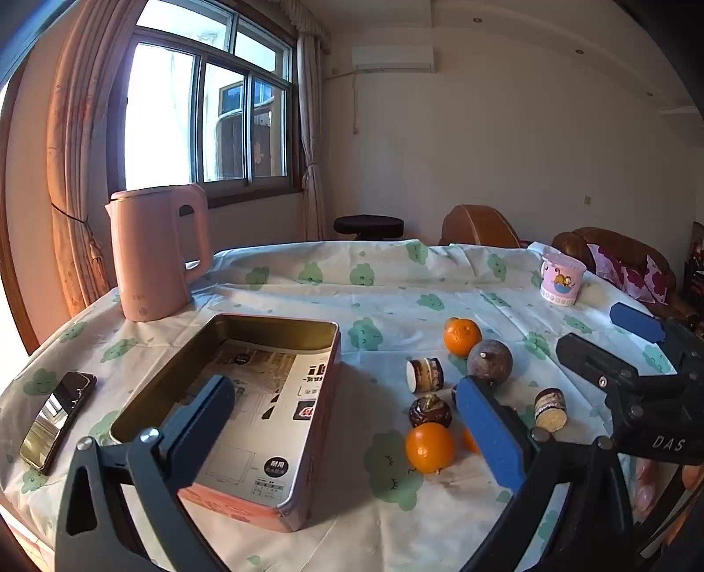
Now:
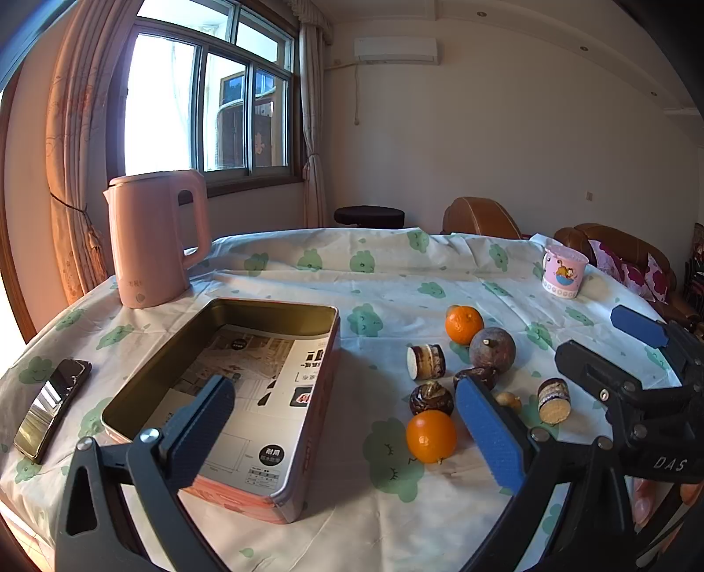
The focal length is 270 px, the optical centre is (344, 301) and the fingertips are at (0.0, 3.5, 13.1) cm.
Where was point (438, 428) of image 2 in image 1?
[436, 440]
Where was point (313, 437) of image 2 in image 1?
[316, 450]
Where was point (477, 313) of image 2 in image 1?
[475, 326]
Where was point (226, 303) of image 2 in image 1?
[229, 319]
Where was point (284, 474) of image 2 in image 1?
[288, 485]
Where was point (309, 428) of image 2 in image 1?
[313, 442]
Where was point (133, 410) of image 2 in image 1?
[141, 424]
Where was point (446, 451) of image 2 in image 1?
[444, 461]
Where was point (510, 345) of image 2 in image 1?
[507, 357]
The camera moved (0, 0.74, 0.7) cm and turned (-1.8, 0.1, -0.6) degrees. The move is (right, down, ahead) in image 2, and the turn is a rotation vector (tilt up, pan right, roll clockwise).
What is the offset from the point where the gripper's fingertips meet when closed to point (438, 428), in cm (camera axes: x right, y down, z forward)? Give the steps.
In image 1: (436, 440)
Lens distortion: too large to triangulate
Depth by eye ≈ 15.7 cm
Right of the camera ≈ 6.2 cm
Down from the camera ≈ 8.5 cm
From the fingertips = (right, down, depth) - fingertips = (6.2, 8.5, 15.7) - (0.0, 3.5, 13.1) = (6.2, 5.0, 2.6) cm
Between the fingers? no
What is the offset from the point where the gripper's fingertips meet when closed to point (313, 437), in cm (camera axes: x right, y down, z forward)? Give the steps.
In image 1: (316, 450)
Lens distortion: too large to triangulate
Depth by eye ≈ 16.3 cm
Right of the camera ≈ -2.1 cm
Down from the camera ≈ 9.1 cm
From the fingertips = (right, down, depth) - fingertips = (-2.1, 9.1, 16.3) - (0.0, 3.5, 13.1) = (-2.1, 5.6, 3.2) cm
Between the fingers? no
